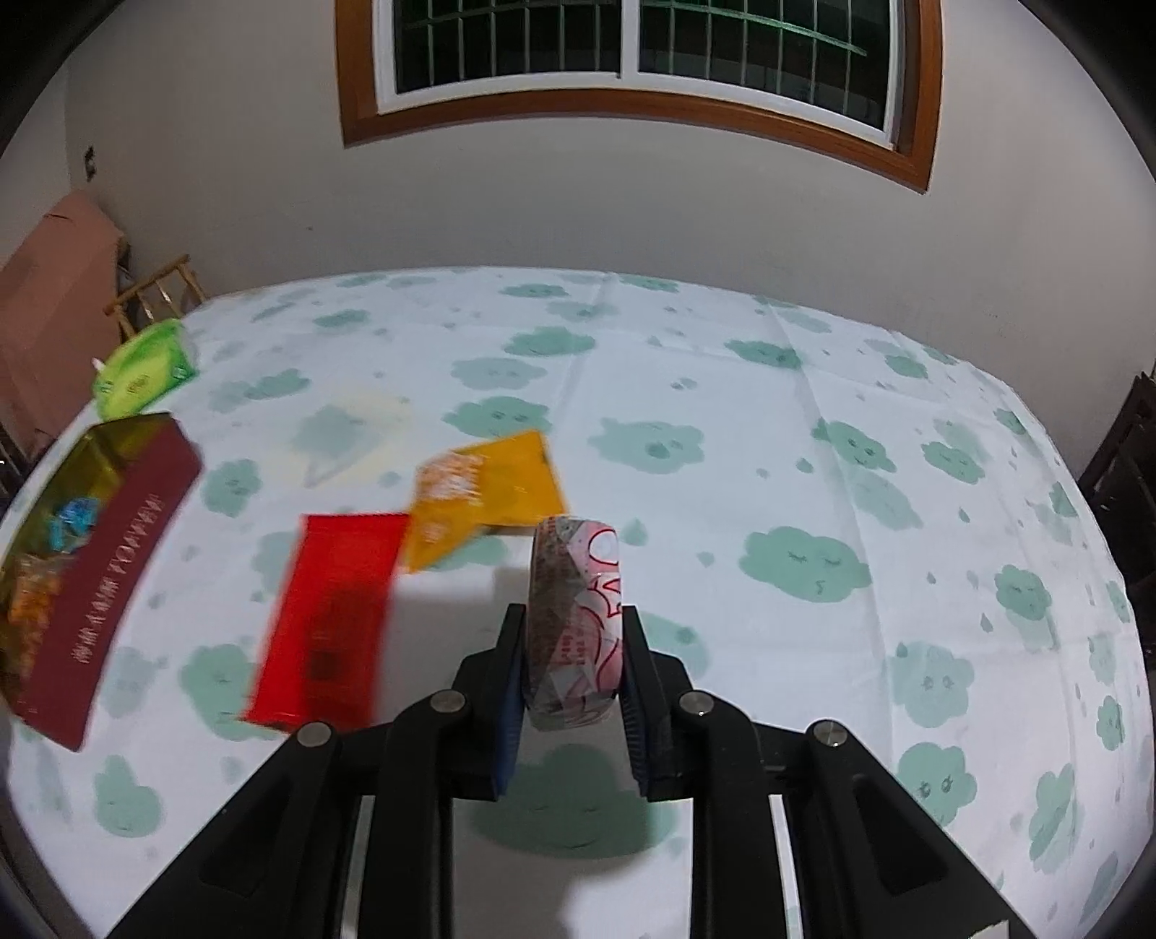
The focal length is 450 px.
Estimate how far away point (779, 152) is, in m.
0.707
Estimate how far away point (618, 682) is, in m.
0.094
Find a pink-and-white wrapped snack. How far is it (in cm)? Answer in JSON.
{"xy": [575, 622], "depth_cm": 9.8}
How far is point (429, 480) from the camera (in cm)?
20.1
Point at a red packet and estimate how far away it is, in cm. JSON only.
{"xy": [333, 615], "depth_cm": 16.2}
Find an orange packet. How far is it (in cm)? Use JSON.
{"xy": [499, 492], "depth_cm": 19.4}
